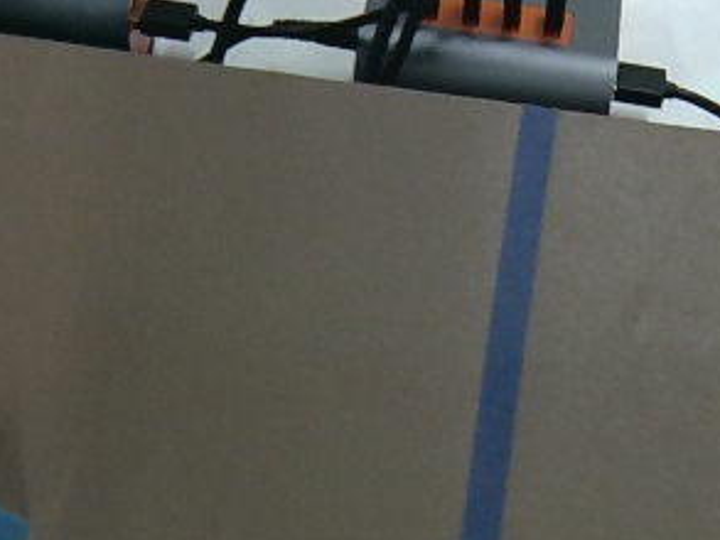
Of the two, point (217, 177) and point (3, 20), which is closest to the camera?
Point (217, 177).

quick q: point (441, 516) under 0.13 m from the cam? Write 1 for yes and 0 for no.
0

If I'm looking through this camera, how far away is point (283, 219)?
0.316 m.

